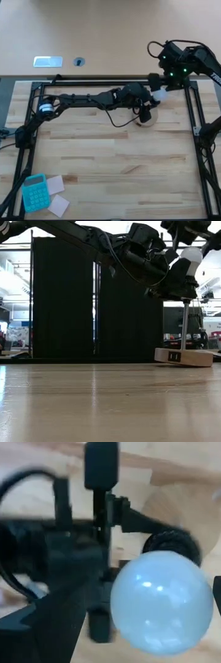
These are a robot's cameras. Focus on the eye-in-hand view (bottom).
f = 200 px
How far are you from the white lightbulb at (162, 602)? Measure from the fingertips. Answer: Approximately 0.6 in.
